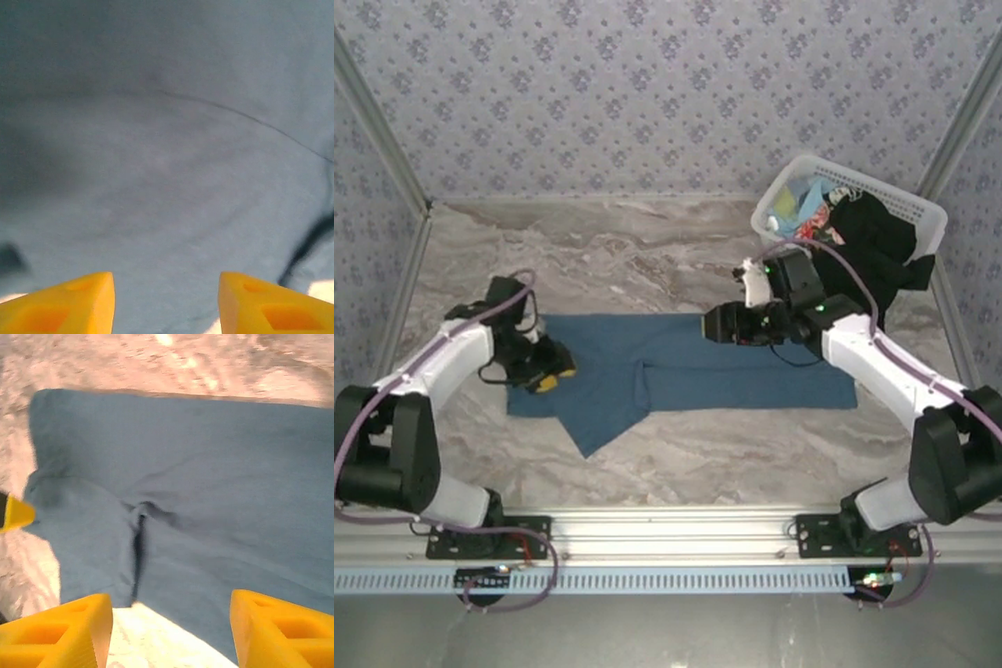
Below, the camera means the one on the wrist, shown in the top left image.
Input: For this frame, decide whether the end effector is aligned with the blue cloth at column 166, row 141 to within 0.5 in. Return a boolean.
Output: False
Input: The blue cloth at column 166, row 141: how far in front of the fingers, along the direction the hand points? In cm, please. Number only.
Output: 6.0
